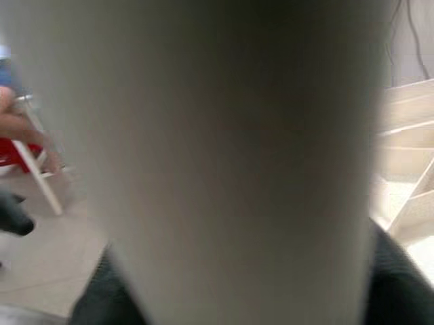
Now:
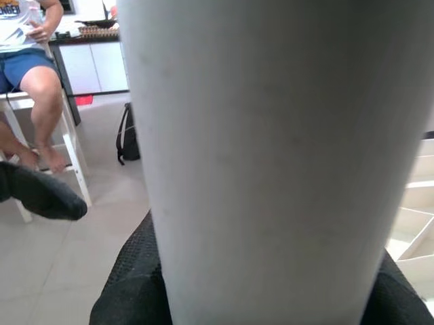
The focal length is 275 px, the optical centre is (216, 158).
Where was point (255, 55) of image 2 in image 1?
out of view
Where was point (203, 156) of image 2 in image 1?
out of view
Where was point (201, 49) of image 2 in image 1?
out of view
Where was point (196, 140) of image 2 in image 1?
out of view
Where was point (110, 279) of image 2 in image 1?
on the gripper
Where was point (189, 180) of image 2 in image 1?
out of view
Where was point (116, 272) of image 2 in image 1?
on the gripper
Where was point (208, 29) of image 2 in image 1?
out of view
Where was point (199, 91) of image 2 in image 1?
out of view
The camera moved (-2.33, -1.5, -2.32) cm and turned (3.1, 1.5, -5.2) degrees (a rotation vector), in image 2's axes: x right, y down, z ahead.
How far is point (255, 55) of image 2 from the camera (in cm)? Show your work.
In image 1: out of view, so can't triangulate
Depth by eye ≈ 4.0 cm
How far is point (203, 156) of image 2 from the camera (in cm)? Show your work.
In image 1: out of view, so can't triangulate
Depth by eye ≈ 4.8 cm
